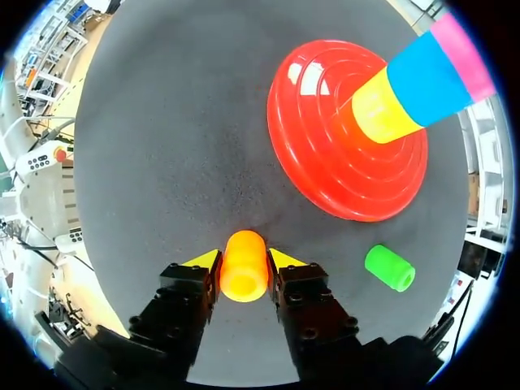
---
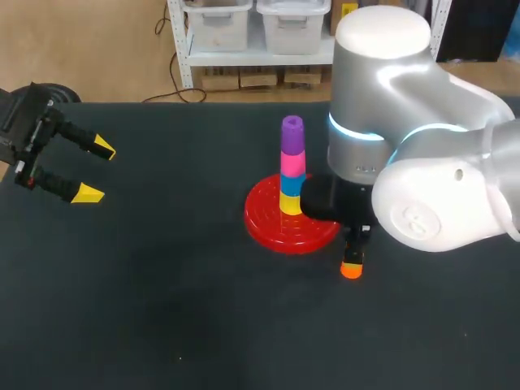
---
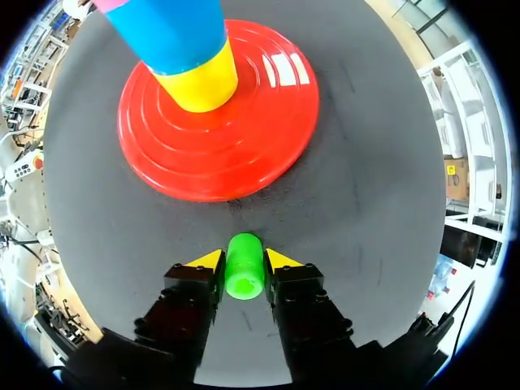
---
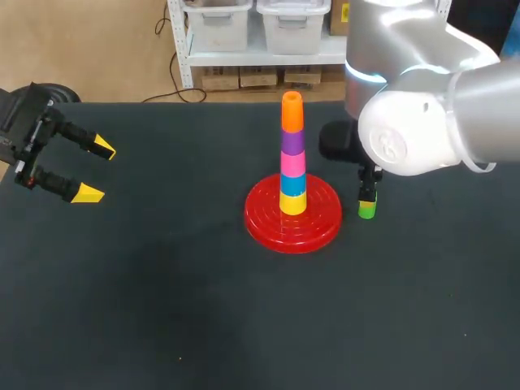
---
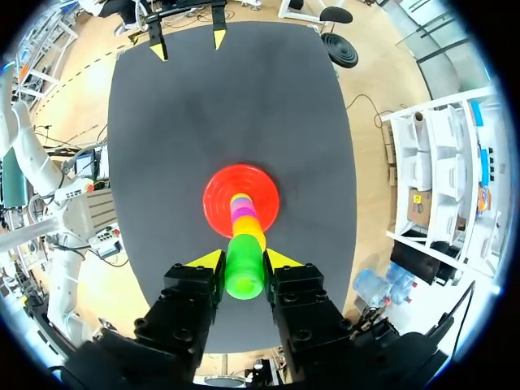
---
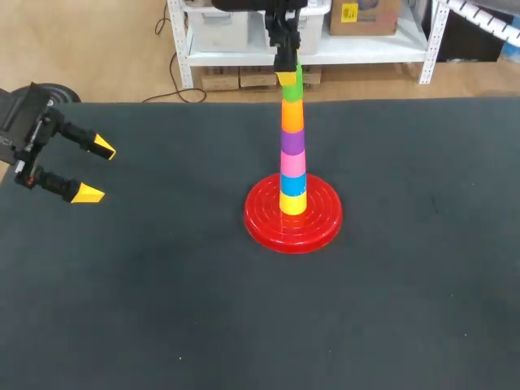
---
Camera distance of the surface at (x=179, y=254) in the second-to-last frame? 39.5 cm
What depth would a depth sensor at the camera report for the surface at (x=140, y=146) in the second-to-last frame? 36.4 cm
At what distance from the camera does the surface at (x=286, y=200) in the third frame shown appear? 13.0 cm
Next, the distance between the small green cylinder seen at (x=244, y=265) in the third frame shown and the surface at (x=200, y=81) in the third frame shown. 10.3 cm
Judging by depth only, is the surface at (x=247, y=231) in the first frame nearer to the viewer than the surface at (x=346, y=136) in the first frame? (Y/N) N
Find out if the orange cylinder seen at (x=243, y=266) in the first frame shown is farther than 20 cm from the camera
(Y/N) N
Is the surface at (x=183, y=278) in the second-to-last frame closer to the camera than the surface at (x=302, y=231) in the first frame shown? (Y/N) Y
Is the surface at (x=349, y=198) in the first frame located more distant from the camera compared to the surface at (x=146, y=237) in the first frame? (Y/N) N
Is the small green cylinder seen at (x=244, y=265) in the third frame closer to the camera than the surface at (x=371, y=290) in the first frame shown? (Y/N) Y
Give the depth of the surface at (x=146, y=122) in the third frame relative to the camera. 10.4 cm
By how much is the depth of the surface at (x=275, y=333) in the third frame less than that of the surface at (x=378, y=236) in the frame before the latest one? 110.4 cm
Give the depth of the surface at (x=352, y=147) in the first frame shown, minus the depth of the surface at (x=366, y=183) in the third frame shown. -2.7 cm
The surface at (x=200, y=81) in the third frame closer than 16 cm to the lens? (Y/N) Y
